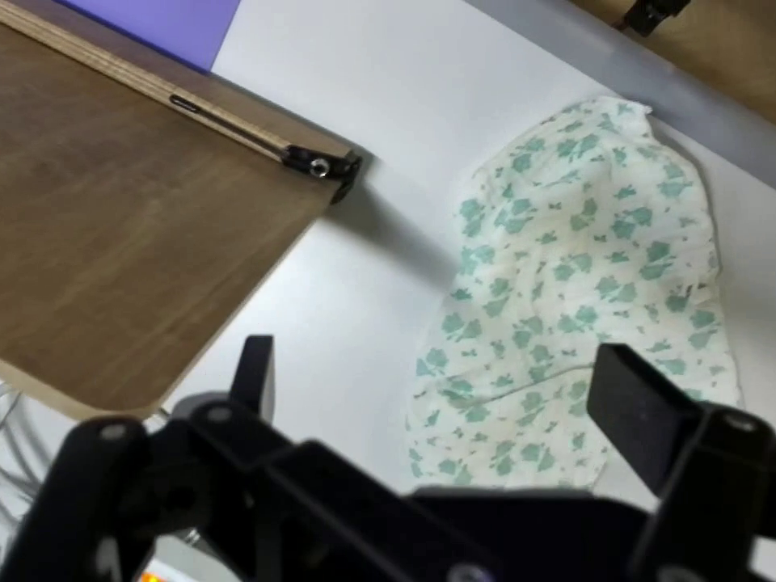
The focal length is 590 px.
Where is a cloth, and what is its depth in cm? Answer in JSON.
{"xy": [590, 255], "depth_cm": 40.0}
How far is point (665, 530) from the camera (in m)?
0.077
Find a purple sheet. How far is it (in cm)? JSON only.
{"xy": [180, 25], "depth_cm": 41.9}
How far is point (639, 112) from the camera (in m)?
0.335
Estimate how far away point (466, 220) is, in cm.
39.9
